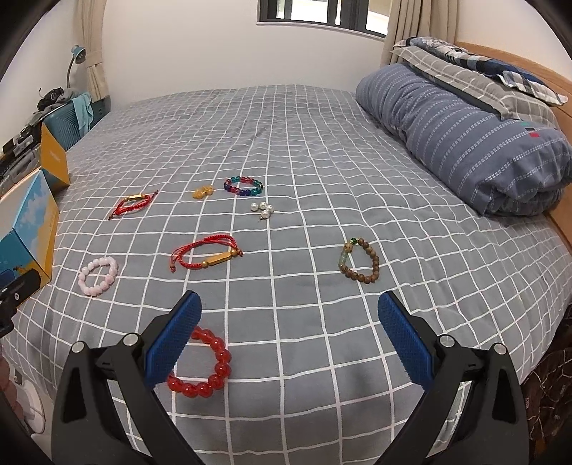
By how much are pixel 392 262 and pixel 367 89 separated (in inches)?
33.13

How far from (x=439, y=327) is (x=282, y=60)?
1.241 metres

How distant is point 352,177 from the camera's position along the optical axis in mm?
413

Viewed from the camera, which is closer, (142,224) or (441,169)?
(142,224)

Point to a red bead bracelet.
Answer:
[205,368]

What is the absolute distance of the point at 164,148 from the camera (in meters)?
0.521

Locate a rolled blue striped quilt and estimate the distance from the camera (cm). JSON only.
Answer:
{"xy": [462, 139], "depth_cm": 33.5}

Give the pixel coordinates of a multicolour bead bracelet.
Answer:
[244,185]

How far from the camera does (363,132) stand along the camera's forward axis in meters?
0.680

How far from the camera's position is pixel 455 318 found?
204 mm

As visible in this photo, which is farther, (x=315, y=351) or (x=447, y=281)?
(x=447, y=281)

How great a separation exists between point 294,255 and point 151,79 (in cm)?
134.1

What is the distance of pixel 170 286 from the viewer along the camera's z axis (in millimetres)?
216

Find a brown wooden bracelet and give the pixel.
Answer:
(358, 260)

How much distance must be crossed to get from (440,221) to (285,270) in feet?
0.918

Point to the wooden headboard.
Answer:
(528,67)

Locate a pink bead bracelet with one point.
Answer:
(98, 275)

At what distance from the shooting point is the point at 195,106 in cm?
80.7

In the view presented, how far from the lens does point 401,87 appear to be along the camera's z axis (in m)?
0.561

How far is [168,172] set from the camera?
1.341ft

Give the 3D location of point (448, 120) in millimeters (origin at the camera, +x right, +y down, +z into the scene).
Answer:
(368, -266, 368)

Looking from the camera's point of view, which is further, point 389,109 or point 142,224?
point 389,109

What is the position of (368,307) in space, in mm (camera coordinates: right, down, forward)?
(83, 80, 219)
